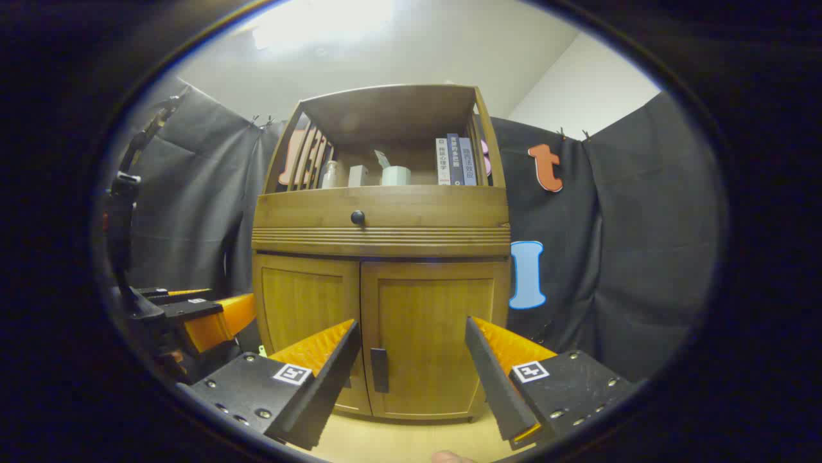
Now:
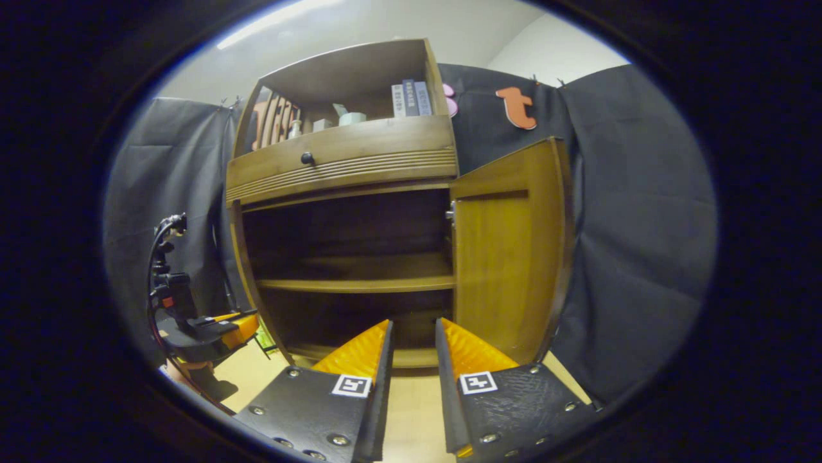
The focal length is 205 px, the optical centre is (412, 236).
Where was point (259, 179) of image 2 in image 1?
[293, 224]
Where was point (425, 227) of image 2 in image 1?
hidden
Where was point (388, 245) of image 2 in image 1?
hidden
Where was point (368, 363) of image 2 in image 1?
moved
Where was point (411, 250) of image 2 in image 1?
hidden
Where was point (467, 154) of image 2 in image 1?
hidden
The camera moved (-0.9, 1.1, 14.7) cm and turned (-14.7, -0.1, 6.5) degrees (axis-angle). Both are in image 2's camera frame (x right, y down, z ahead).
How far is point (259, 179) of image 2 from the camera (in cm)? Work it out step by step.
In image 1: (293, 224)
Lens distortion: too large to triangulate
Depth by eye ≈ 34.3 cm
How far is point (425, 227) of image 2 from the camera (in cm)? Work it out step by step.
In image 1: hidden, so can't triangulate
Depth by eye ≈ 71.1 cm
